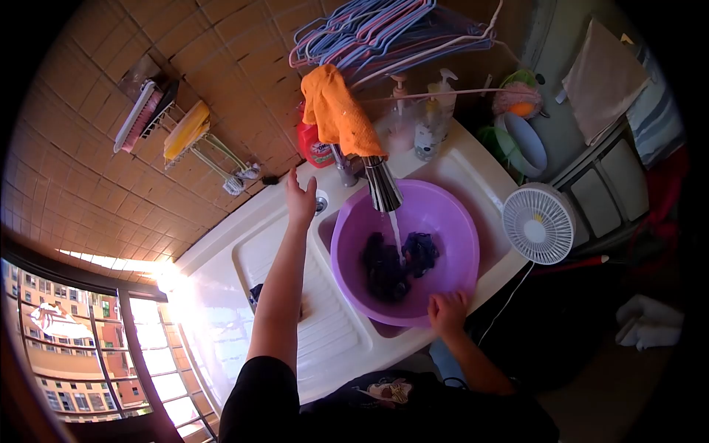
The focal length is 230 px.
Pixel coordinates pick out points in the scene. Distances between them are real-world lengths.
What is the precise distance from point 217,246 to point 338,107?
2.089 feet

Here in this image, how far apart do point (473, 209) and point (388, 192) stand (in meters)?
0.424

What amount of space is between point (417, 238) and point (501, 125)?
511 mm

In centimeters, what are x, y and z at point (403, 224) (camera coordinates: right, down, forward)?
(18.4, -1.0, 76.9)

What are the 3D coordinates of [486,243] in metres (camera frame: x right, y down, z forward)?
(0.428, 0.049, 0.622)

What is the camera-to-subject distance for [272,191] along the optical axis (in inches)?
26.33

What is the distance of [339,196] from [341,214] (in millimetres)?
65

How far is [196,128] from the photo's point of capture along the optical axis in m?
0.310

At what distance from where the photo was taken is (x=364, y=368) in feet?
1.665

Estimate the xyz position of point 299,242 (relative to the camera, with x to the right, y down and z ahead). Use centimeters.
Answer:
(-10.3, 3.1, 45.8)

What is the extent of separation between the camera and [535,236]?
0.417m

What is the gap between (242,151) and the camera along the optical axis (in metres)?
0.512

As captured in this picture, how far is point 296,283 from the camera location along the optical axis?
0.426 m

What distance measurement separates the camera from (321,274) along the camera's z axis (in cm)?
63.6

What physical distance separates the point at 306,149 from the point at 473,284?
1.873 ft

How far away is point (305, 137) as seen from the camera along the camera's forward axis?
53.0cm

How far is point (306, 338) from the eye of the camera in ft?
1.901

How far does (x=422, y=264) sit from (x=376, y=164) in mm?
492
